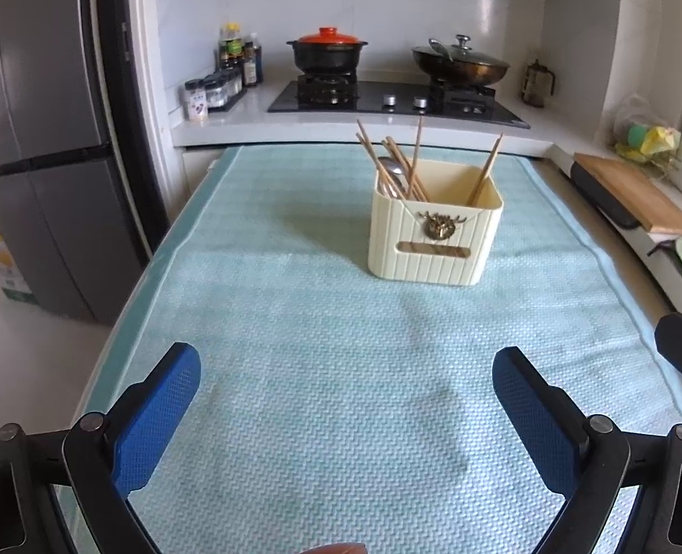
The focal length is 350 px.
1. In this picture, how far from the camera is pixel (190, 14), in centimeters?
73.5 cm
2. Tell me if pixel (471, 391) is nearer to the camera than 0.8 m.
yep
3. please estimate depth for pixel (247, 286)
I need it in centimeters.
45.8 cm
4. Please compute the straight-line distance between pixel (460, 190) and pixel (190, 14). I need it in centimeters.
92.1 cm
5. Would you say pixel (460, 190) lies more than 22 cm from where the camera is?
yep
